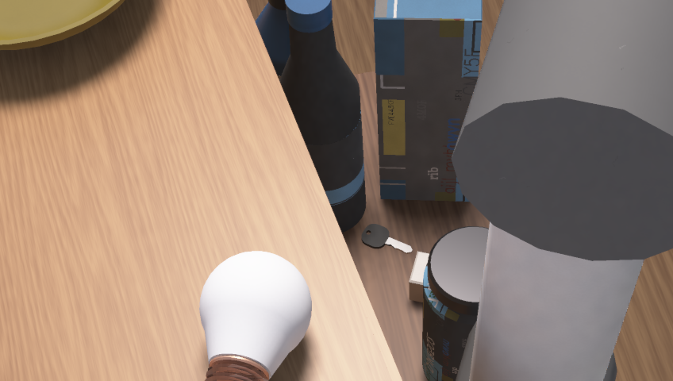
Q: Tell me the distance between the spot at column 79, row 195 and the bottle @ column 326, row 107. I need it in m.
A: approx. 0.274 metres
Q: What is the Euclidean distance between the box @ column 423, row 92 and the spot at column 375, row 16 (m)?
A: approx. 0.081 metres
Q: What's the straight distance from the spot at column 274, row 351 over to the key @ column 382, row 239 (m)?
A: approx. 0.446 metres
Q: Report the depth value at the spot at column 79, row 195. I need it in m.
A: approx. 0.558 metres
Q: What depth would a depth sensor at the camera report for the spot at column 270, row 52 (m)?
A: approx. 0.871 metres
